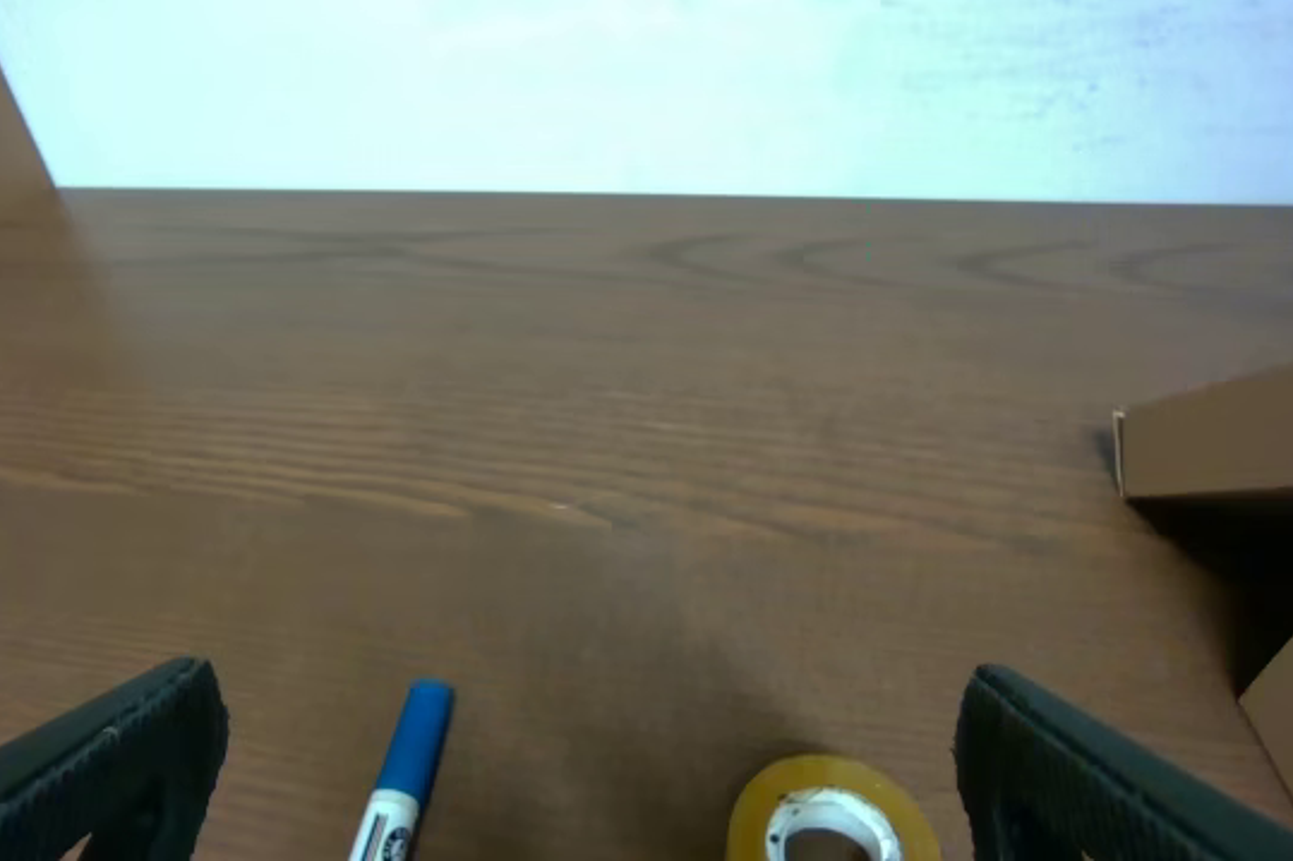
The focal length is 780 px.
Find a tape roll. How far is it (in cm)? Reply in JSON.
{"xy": [816, 792], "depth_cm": 21.9}
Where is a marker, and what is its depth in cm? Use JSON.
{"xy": [406, 780], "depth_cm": 23.1}
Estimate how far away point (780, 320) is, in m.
0.44
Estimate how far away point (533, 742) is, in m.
0.25
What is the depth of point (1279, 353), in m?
0.40
